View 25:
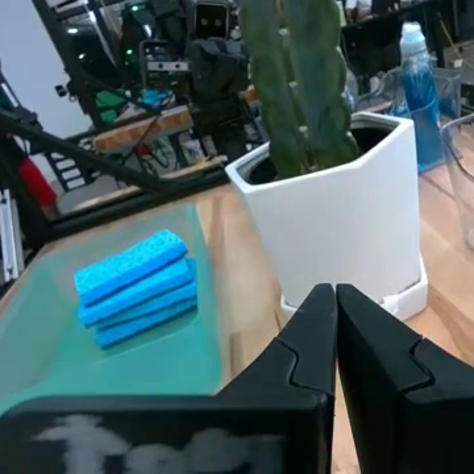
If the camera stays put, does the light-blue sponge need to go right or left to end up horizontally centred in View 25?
Right
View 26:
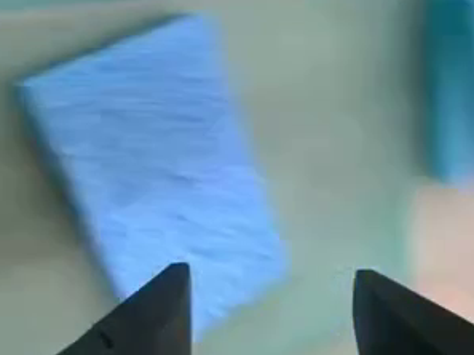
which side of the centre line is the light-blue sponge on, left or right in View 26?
Left
